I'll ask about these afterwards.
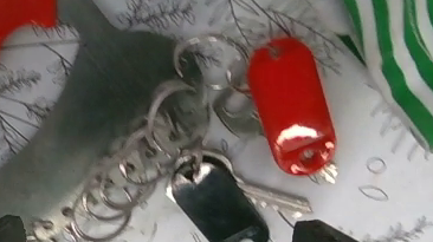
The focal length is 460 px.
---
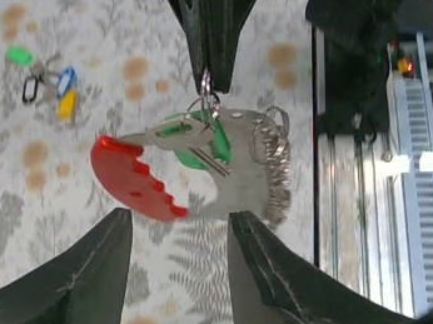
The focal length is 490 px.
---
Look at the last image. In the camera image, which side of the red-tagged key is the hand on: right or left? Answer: right
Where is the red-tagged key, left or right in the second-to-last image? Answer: right
